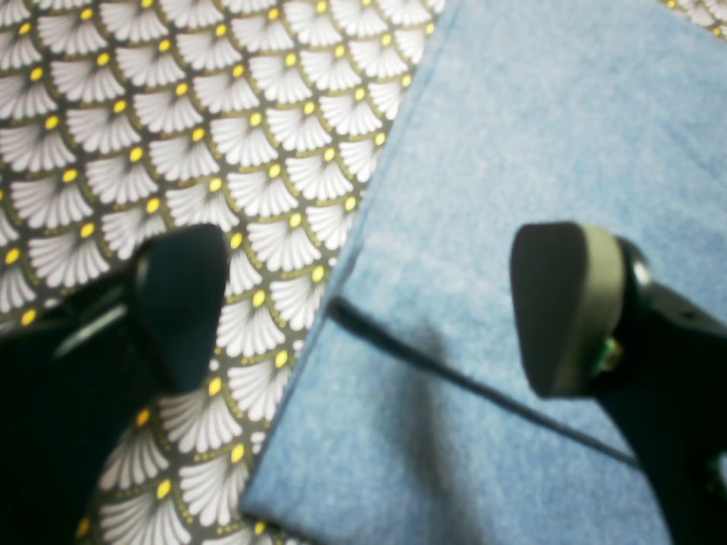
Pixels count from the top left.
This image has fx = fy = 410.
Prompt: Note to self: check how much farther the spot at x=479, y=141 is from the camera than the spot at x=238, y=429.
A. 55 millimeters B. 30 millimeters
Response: A

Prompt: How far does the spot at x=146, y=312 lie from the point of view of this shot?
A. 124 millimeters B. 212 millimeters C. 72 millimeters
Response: C

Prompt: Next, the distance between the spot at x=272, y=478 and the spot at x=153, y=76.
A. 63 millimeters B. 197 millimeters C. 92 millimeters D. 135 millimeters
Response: B

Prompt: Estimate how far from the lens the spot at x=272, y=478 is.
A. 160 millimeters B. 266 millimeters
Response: A

